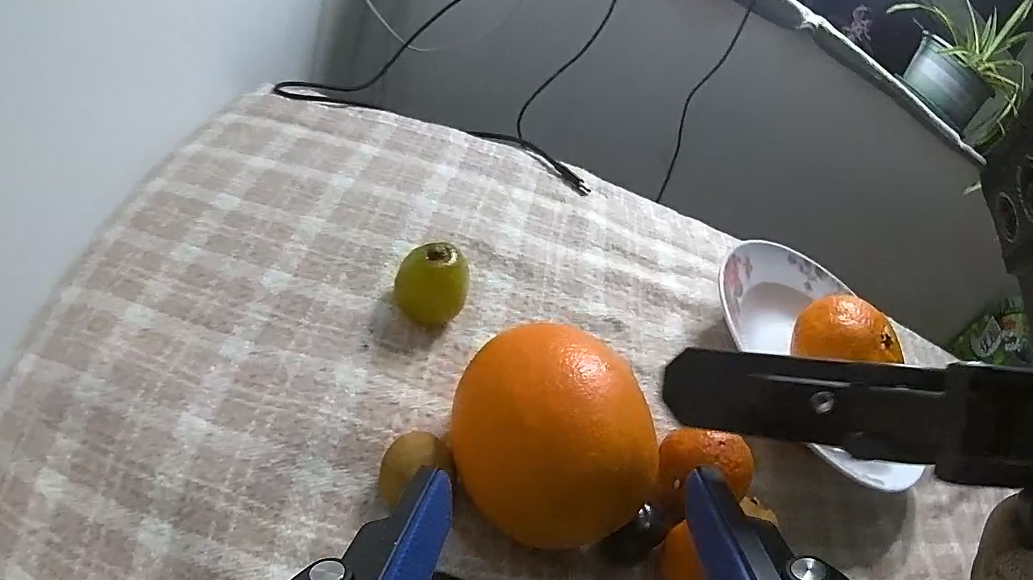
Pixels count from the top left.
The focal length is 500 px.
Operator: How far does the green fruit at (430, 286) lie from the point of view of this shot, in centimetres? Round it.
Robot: 19 centimetres.
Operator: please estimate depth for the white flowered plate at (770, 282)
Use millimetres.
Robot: 307 millimetres.
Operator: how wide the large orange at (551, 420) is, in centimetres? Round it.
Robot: 6 centimetres.
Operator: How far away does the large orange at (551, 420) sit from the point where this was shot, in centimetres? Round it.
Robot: 13 centimetres.
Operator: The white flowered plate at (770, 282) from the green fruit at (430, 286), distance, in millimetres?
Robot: 221 millimetres.
